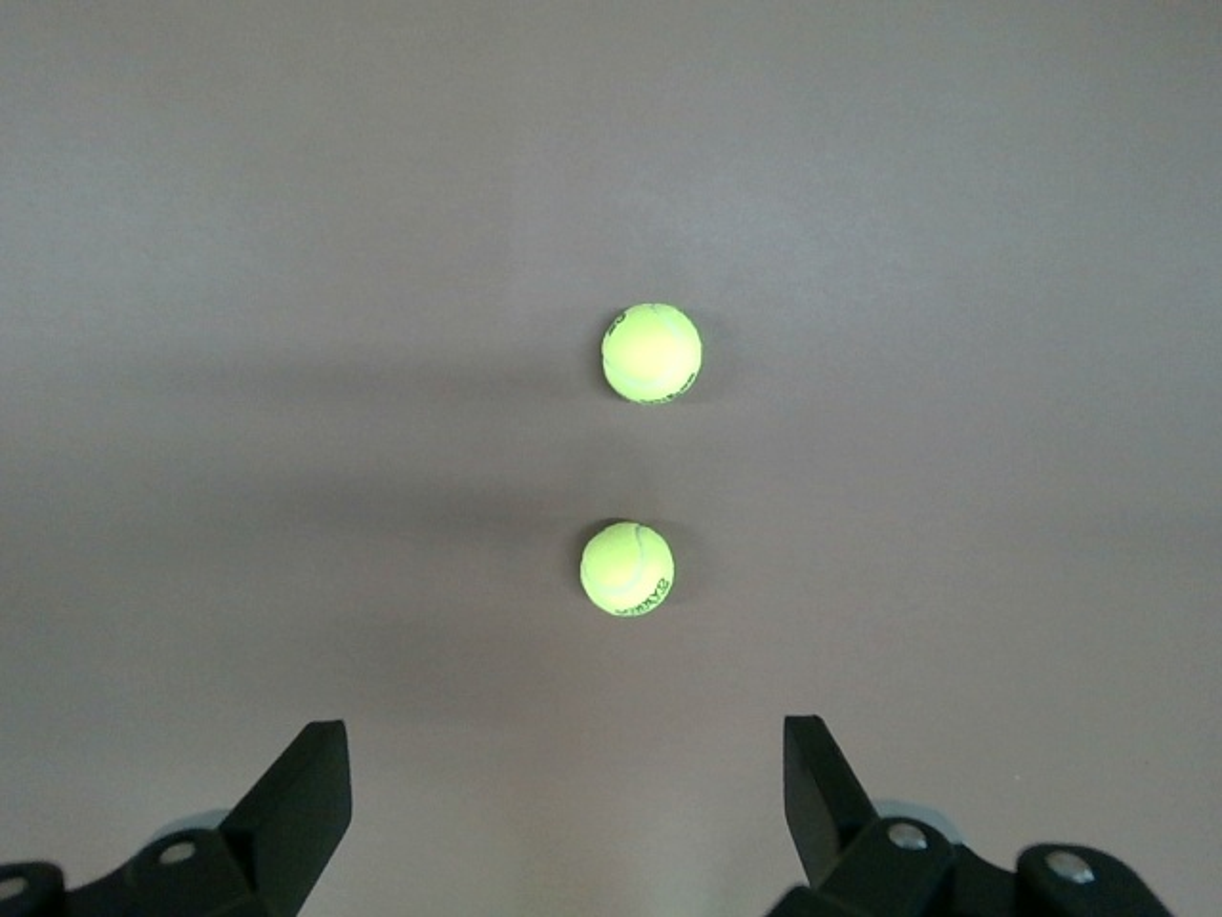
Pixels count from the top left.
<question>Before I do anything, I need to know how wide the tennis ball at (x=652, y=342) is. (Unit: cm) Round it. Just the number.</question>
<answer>7</answer>
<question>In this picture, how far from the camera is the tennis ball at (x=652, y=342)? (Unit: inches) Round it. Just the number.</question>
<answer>19</answer>
